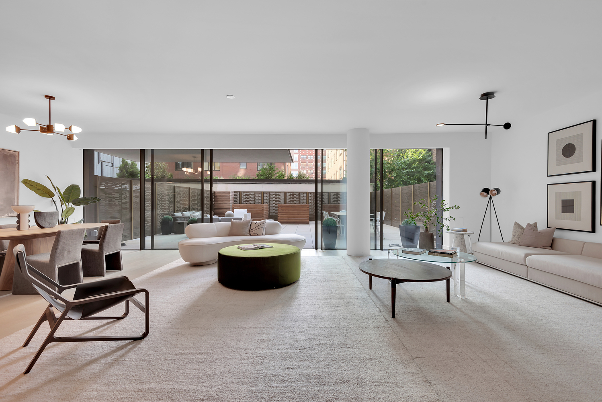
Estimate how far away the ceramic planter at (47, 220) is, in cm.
421.9
